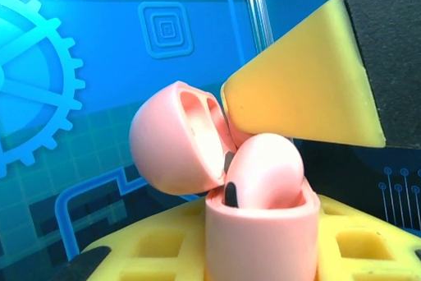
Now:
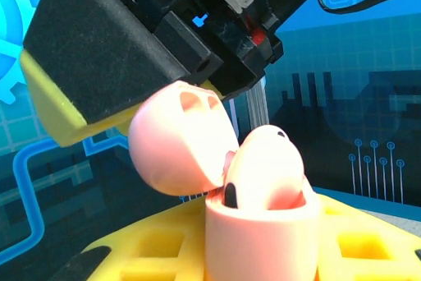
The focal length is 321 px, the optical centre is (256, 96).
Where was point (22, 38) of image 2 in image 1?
[63, 86]
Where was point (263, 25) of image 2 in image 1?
moved
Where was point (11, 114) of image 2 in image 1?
[53, 159]
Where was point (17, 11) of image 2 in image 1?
[59, 63]
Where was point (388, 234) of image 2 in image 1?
on the gripper
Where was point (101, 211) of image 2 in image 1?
hidden
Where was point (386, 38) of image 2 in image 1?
hidden
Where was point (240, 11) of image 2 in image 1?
moved
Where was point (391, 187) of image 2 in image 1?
out of view
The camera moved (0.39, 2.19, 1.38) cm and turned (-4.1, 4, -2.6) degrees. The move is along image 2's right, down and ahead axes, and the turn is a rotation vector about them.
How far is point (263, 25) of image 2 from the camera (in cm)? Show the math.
Match in image 1: it moved, so can't triangulate
Depth ~ 12.3 cm
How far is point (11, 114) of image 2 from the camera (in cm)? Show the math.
Match in image 1: (53, 159)
Lens distortion: too large to triangulate
Depth ~ 46.5 cm
